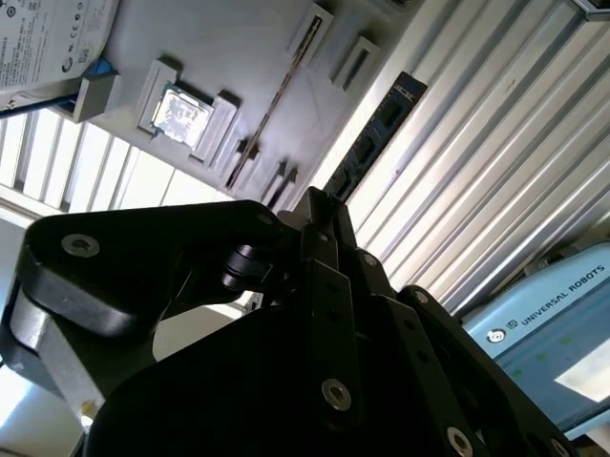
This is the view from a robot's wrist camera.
closest to lens, the ram seen at (x=271, y=108) or the spot at (x=537, y=354) - The ram seen at (x=271, y=108)
depth at the spot at (x=112, y=105) - 28.2 cm
the spot at (x=72, y=208) distance to camera - 33.6 cm
the spot at (x=105, y=194) observed depth - 32.7 cm
less depth (the spot at (x=502, y=393) vs the spot at (x=57, y=55)) - The spot at (x=502, y=393)
the spot at (x=306, y=122) depth - 28.7 cm
